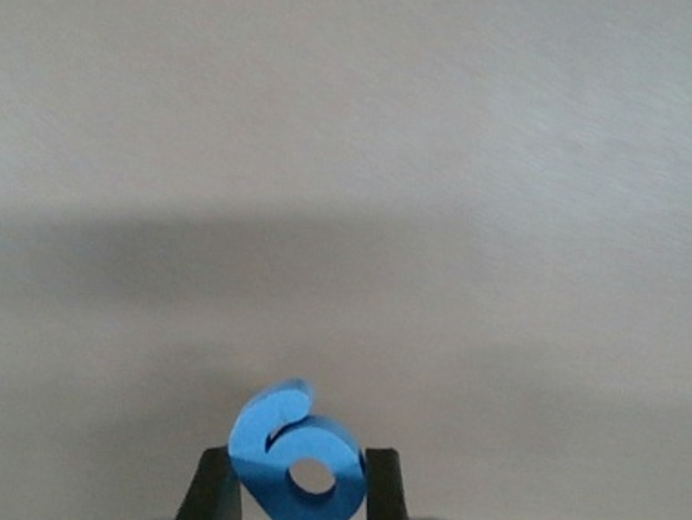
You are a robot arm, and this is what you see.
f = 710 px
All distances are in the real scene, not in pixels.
If I drew a straight line from point <665, 39> to point <229, 390>, how long would it be?
17.9 centimetres.
Tell me the distance from the viewpoint to point <13, 251>.
23.5 centimetres.
What distance separates point <665, 39> from the camera?
21.5 centimetres.
Tell me the distance from the camera to point <229, 390>.
23.5 centimetres.
Looking at this photo, what's the depth of point <64, 353>?
23.7 centimetres.
Is point <551, 259> less than 9.7 centimetres from the camera?
No.
